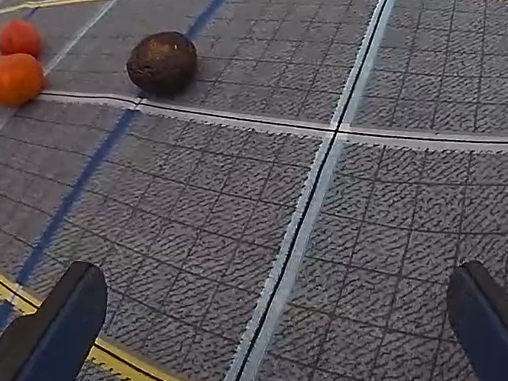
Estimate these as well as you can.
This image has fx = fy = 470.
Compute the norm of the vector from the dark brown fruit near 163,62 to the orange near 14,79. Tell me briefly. Somewhere around 0.106 meters.
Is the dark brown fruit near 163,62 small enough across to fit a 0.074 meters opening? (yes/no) Yes
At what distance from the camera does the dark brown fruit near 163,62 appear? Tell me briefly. The depth is 0.216 meters.
